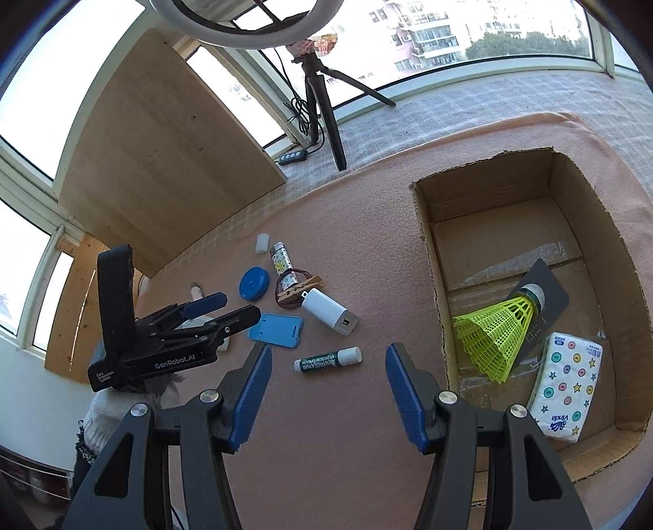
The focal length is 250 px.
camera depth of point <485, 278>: 19.9 centimeters
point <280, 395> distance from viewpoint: 26.6 centimeters
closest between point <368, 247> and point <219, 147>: point <368, 247>
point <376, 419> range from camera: 20.5 centimeters
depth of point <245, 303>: 35.8 centimeters
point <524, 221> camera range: 19.3 centimeters
